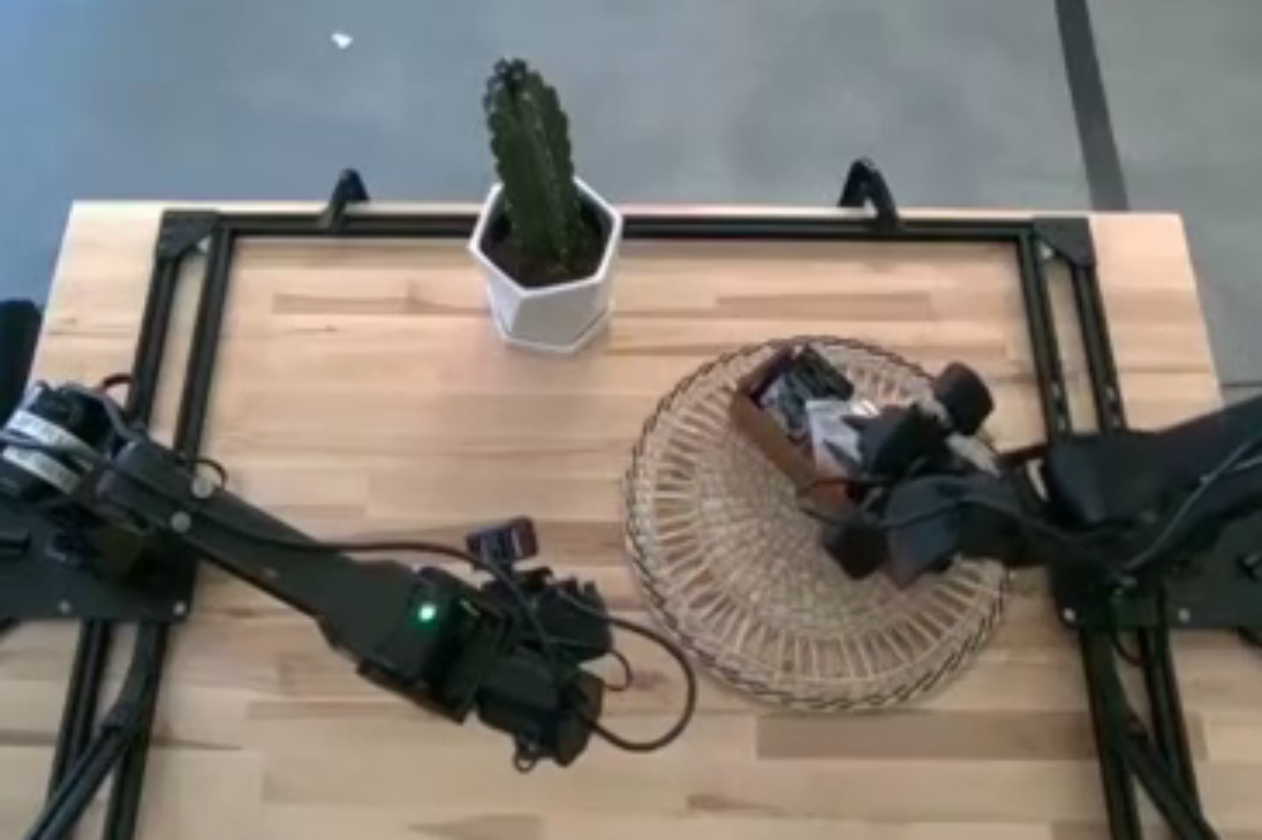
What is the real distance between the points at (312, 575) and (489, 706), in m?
0.144
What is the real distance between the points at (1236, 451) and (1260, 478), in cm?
13.6
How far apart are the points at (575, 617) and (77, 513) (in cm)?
33.6
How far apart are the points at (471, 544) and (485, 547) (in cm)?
1.3
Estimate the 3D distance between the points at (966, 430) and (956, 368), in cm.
5.2
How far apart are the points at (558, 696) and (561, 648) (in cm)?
10.3
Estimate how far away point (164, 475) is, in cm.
64.6
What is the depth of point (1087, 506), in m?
0.755
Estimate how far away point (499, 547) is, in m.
0.841
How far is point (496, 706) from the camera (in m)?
0.710
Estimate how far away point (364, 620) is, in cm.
67.1
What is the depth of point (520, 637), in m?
0.794
